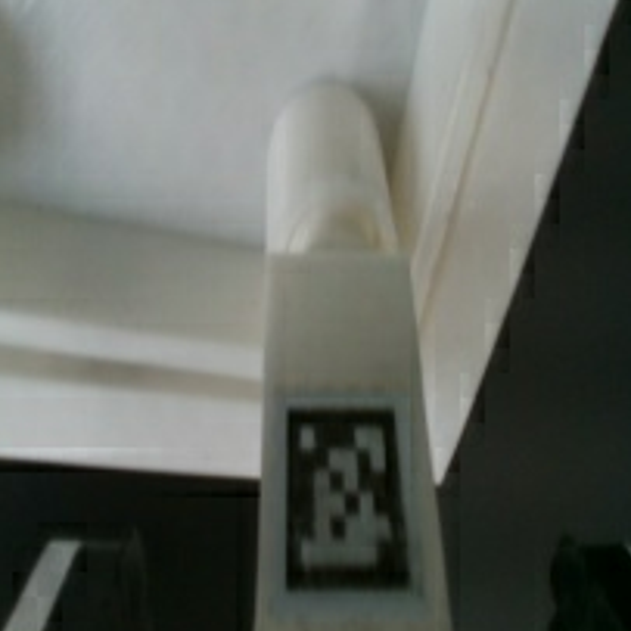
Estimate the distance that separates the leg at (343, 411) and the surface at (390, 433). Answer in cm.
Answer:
0.9 cm
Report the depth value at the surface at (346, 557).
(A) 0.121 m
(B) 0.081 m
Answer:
(B) 0.081 m
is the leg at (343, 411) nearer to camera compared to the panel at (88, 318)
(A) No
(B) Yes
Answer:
(B) Yes
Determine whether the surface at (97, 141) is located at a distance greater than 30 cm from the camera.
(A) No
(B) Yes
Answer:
(A) No
